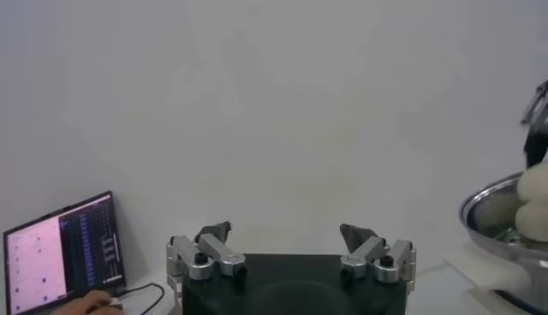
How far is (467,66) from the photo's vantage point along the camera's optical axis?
0.593 metres

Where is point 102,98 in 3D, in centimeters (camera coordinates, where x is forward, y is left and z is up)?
(75.7, 46.9, 16.2)

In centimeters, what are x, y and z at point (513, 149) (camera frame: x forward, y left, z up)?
(59.1, -50.5, 2.0)

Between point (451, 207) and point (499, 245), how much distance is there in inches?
14.74

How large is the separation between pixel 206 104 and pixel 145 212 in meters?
0.338

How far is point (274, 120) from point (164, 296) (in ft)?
1.440

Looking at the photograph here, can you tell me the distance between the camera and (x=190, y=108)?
71.8 centimetres

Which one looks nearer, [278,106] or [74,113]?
[278,106]

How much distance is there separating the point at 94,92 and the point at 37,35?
0.757 ft

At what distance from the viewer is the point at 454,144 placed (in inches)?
24.25

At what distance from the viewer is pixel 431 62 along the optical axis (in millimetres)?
606

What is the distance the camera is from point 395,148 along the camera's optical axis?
25.21 inches

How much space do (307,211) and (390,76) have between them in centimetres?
36.5

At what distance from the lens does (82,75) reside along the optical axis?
0.761 meters

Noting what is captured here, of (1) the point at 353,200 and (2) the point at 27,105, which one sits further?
(2) the point at 27,105

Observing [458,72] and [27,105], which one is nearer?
[458,72]

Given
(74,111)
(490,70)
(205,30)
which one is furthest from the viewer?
(74,111)

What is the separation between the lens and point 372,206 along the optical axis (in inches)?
25.97

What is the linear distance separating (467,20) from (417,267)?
54.8 centimetres

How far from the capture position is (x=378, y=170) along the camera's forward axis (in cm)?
65.1

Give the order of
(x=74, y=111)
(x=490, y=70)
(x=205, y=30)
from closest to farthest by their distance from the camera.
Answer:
(x=490, y=70), (x=205, y=30), (x=74, y=111)

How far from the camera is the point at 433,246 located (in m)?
0.640

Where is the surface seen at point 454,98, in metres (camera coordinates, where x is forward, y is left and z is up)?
(0.606, -0.388, 0.131)
